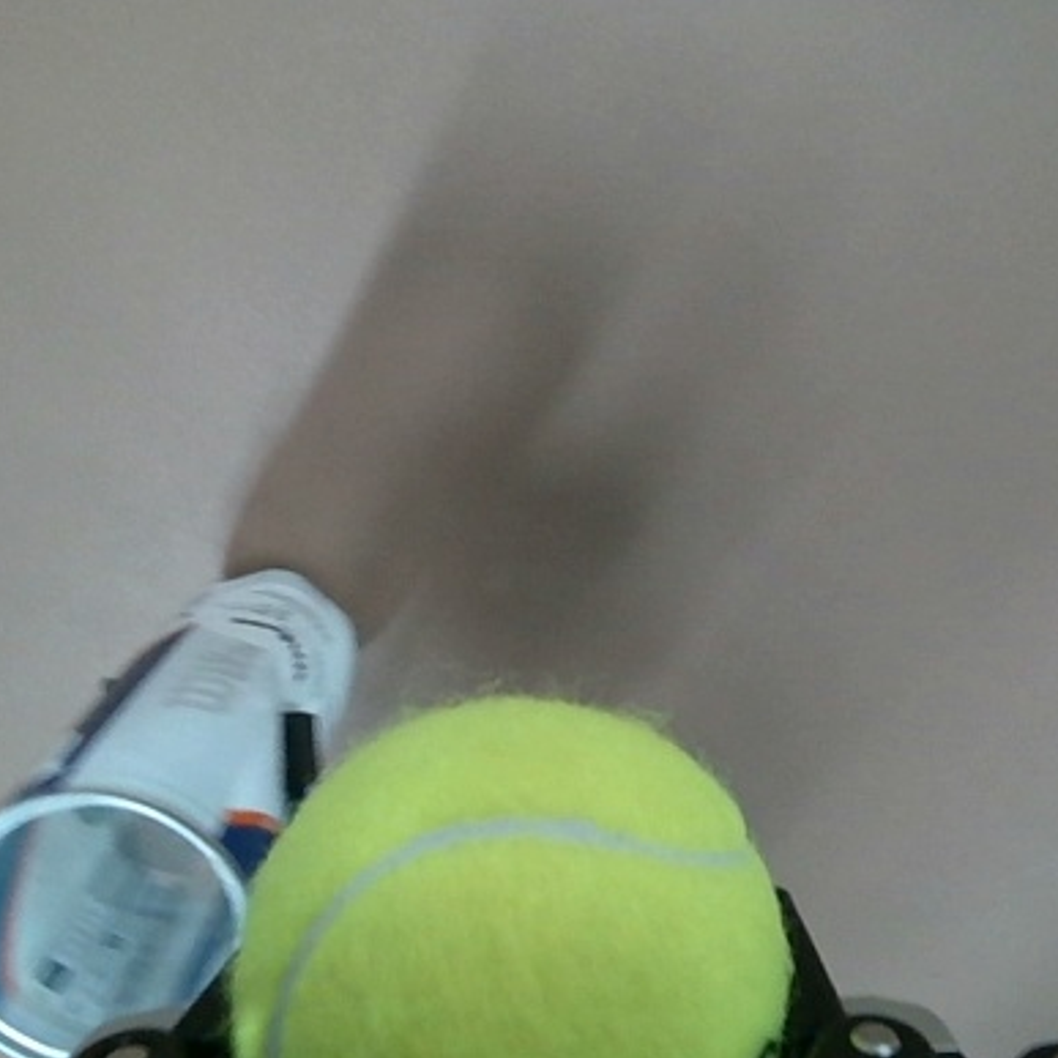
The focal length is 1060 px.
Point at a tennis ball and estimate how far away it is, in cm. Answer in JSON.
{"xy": [515, 966], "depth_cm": 10.2}
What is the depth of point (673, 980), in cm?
10.5
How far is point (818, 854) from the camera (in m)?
0.513
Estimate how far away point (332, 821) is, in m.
0.116
